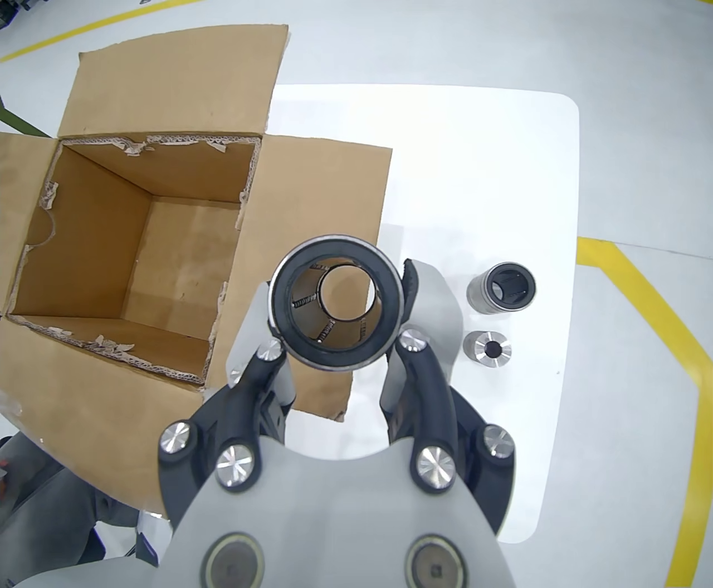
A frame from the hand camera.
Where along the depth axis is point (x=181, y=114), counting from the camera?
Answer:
261 mm
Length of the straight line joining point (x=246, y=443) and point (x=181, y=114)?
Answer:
324 mm
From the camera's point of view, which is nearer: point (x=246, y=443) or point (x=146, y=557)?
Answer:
point (x=246, y=443)
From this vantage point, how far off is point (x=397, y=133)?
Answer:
394 mm
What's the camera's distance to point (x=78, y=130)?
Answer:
296 mm
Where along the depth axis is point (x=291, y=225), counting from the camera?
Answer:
225 mm
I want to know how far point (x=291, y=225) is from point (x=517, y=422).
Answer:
341 mm
